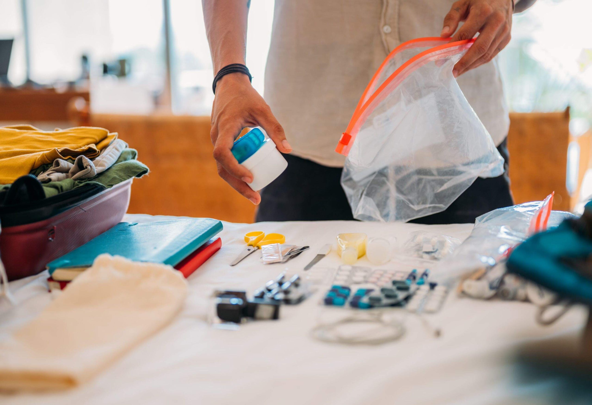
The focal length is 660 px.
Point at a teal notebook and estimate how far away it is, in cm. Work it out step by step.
Location: (144, 242)
Edge pixels: (48, 263), (221, 229)
Apparent size = √((221 − 48)² + (263 − 229)²) = 176 px
Actual size ≈ 22.6 cm
Depth = focal length × actual size ÷ apparent size = 660 × 22.6 ÷ 176 = 84.8 cm
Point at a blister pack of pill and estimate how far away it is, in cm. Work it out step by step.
Location: (366, 276)
Edge pixels: (334, 276), (406, 276)
Apparent size = 406 − 334 = 72 px
Actual size ≈ 8.6 cm
Depth = focal length × actual size ÷ apparent size = 660 × 8.6 ÷ 72 = 78.8 cm
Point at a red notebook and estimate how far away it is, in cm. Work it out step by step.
Location: (180, 266)
Edge pixels: (50, 287), (221, 246)
Apparent size = √((221 − 50)² + (287 − 246)²) = 176 px
Actual size ≈ 22.9 cm
Depth = focal length × actual size ÷ apparent size = 660 × 22.9 ÷ 176 = 85.9 cm
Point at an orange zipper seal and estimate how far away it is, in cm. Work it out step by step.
Location: (362, 109)
Edge pixels: (335, 148), (446, 38)
Apparent size = √((446 − 335)² + (148 − 38)²) = 156 px
Actual size ≈ 21.4 cm
Depth = focal length × actual size ÷ apparent size = 660 × 21.4 ÷ 156 = 90.5 cm
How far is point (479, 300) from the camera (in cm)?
72.8
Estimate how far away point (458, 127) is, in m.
0.981
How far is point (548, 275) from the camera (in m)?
0.619
